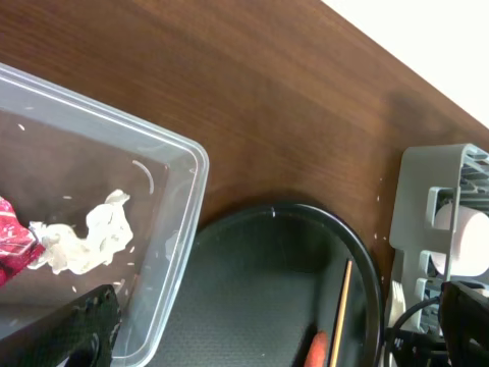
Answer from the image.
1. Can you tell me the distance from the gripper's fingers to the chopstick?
~41.2 cm
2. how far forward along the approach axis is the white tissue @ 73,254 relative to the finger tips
~16.3 cm
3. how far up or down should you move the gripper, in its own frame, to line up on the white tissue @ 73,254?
down: 11.2 cm
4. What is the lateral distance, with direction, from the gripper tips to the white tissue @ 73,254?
left: 18.4 cm
